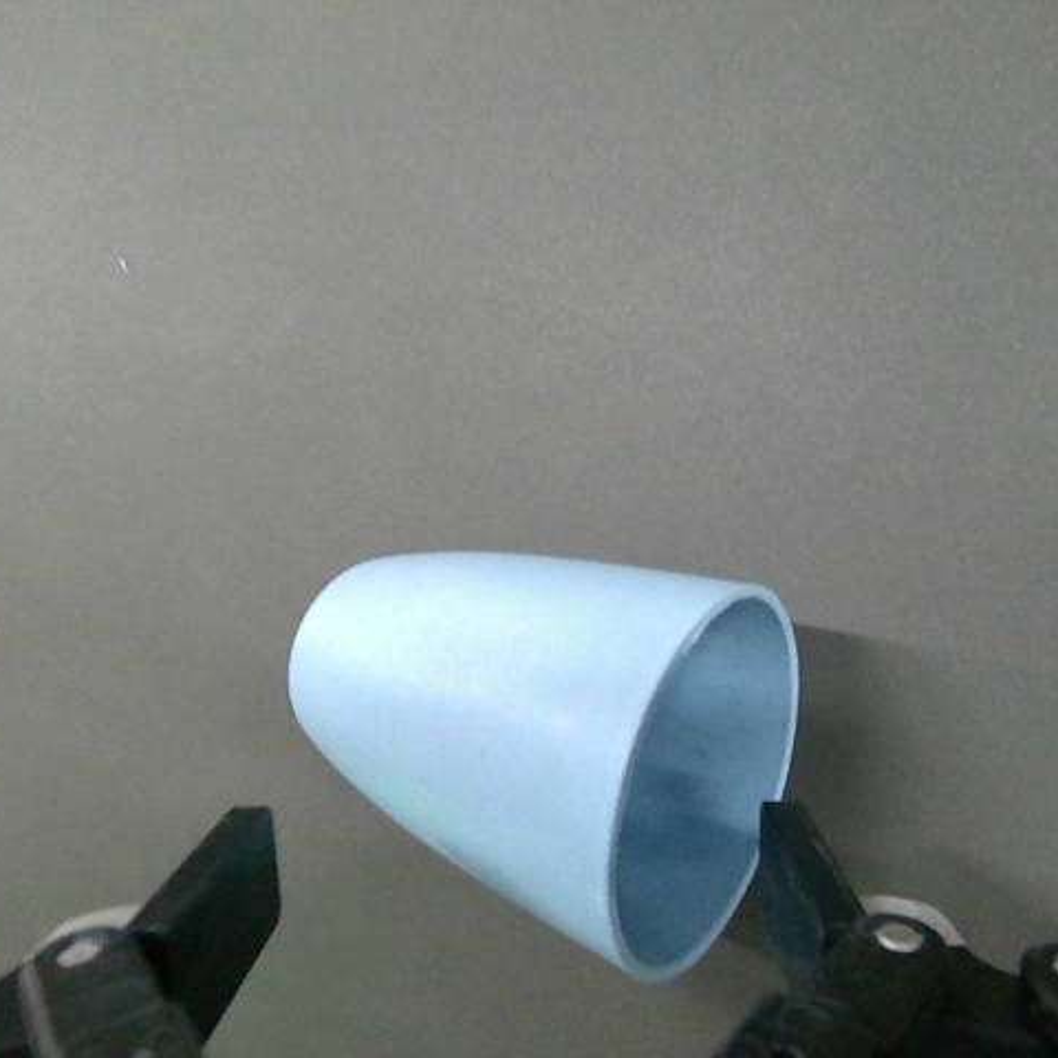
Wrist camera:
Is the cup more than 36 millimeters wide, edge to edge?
Yes.

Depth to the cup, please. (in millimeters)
146 millimeters.

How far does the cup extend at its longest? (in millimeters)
110 millimeters.

